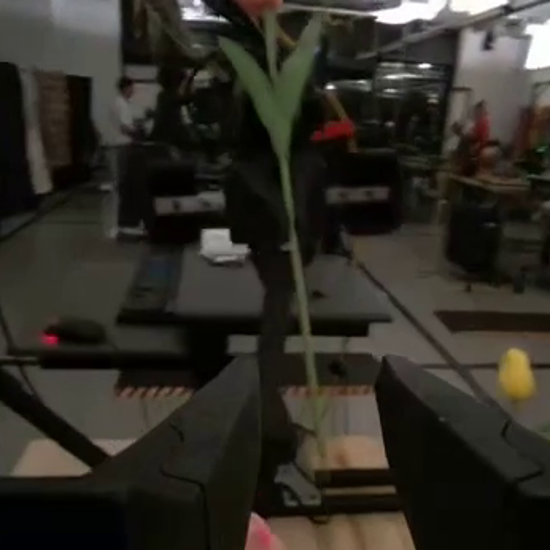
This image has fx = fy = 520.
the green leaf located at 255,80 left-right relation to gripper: left
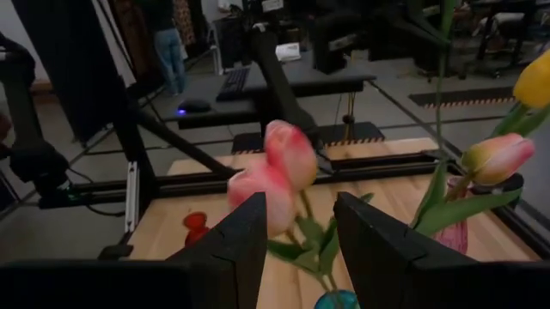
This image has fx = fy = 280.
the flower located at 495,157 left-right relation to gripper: right
